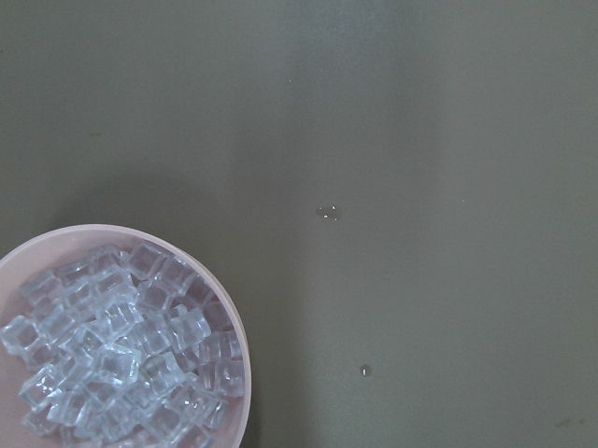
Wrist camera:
The ice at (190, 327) sits toward which compass direction, east or west, if this photo was taken with the camera level and looking south? east
If this photo were printed on thin paper and viewed from the printed side, on which side would the ice be: left or right? left
After flipping this image so left swaps with right, is the pink bowl at (57, 247) on the right or left? right
